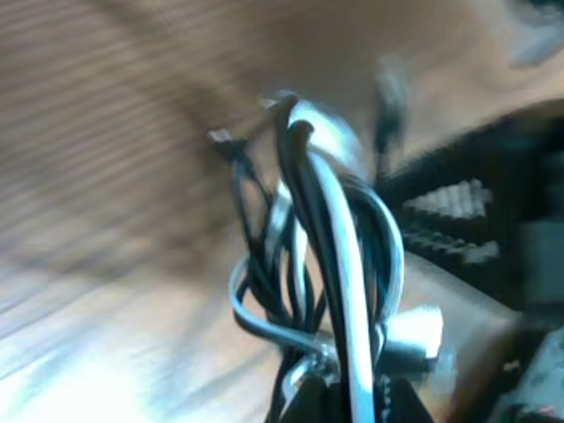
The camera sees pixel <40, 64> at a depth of twenty centimetres.
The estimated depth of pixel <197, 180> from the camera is twenty-four centimetres.
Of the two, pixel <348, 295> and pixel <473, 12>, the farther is pixel <473, 12>.
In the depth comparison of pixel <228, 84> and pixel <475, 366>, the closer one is pixel <228, 84>.
